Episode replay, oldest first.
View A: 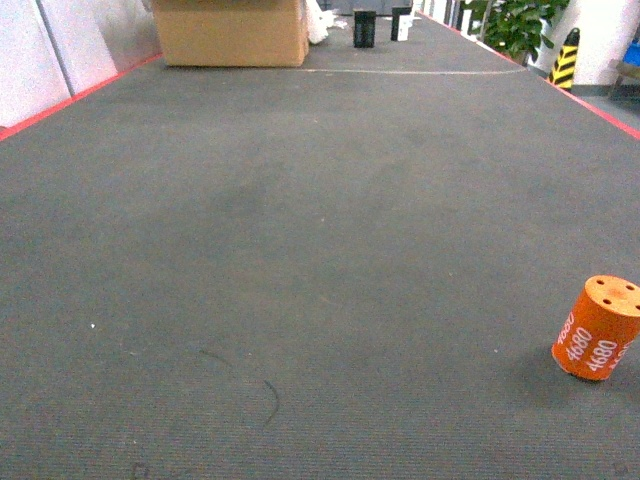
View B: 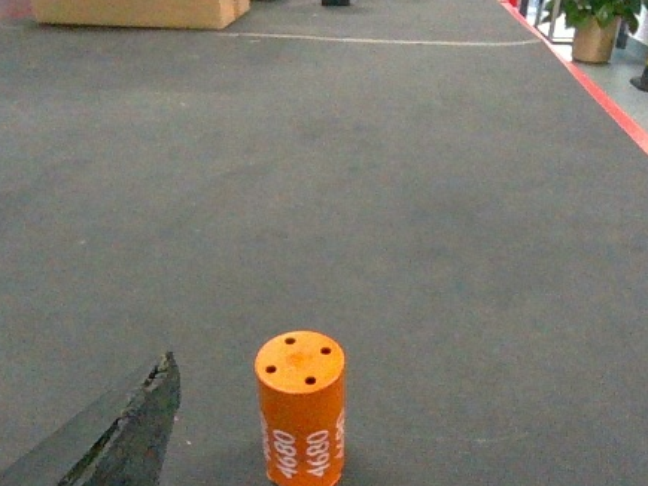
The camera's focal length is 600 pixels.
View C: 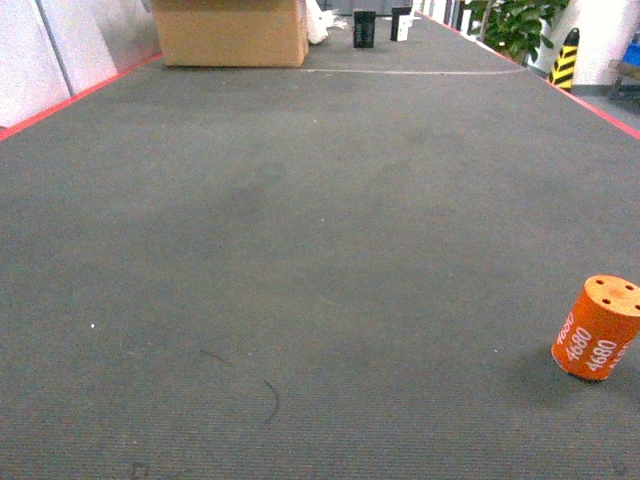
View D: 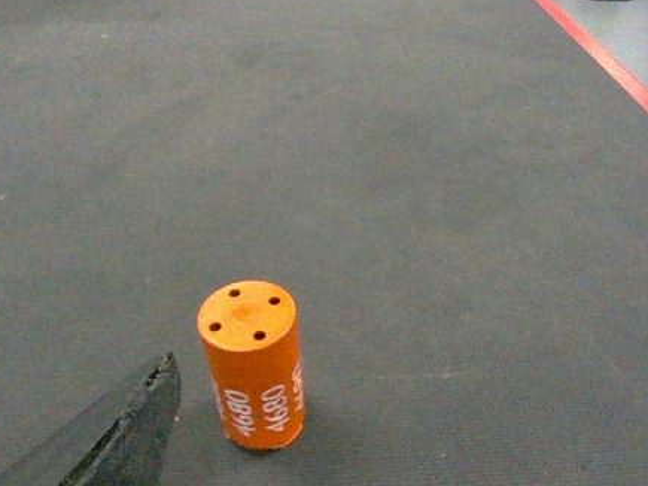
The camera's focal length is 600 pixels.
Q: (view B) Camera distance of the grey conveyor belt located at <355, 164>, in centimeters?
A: 73.2
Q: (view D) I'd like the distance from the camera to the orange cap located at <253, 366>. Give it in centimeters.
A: 26.6
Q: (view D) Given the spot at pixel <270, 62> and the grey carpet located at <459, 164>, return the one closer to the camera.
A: grey carpet located at <459, 164>
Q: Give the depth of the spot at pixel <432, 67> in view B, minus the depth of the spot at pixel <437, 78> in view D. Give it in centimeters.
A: 41.3
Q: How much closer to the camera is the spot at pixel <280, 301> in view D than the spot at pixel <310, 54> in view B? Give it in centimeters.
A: 93.4
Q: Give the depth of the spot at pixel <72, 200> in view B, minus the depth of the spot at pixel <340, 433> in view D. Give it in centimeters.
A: 32.8
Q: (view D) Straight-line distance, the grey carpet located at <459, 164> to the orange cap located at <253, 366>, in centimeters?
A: 34.3
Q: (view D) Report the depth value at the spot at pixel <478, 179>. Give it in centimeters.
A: 51.9
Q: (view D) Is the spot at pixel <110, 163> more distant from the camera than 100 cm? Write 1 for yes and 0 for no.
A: 0
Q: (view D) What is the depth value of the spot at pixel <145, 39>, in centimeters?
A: 84.2
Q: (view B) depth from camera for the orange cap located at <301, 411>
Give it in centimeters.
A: 29.0
